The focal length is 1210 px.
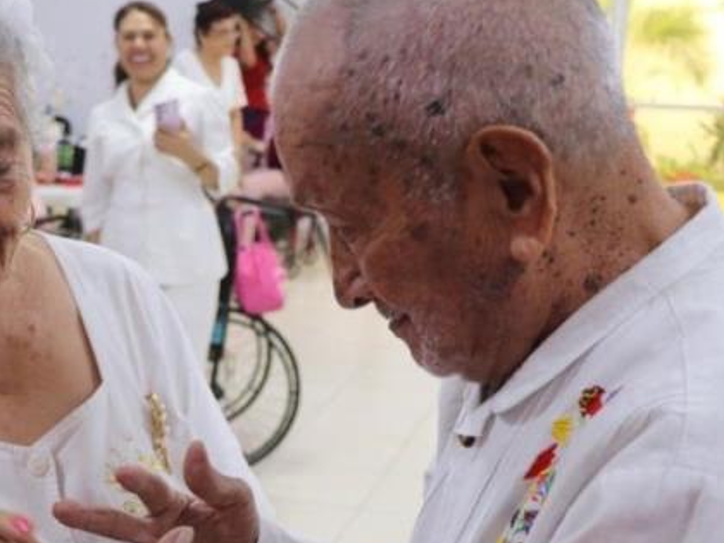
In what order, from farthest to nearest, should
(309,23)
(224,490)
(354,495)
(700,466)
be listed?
(354,495) → (224,490) → (309,23) → (700,466)

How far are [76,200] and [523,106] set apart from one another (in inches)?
205

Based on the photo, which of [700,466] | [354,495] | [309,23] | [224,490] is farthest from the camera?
[354,495]

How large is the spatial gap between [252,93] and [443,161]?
297 inches

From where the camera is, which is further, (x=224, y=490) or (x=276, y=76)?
(x=224, y=490)

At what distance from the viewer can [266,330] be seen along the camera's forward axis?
4.75m

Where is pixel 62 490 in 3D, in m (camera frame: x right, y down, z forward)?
(-0.35, 0.26, 1.41)

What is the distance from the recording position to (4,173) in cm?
139

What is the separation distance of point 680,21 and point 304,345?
432cm

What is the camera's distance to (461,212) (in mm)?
958

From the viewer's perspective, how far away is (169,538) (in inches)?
47.3

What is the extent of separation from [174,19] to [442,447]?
29.0ft

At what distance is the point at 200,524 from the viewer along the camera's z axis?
138cm

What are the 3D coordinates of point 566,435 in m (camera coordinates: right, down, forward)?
(0.17, 0.13, 0.98)

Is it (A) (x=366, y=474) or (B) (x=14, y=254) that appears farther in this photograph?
(A) (x=366, y=474)

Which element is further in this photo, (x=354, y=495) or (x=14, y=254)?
(x=354, y=495)

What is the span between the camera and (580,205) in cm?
96

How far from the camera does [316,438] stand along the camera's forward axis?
4.97 m

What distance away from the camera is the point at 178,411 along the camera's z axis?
1.52 metres

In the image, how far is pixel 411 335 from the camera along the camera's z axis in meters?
1.09

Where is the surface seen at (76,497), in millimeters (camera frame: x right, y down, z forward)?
(-337, 267, 1412)

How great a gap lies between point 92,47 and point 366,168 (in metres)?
9.27

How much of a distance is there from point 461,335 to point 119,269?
25.7 inches
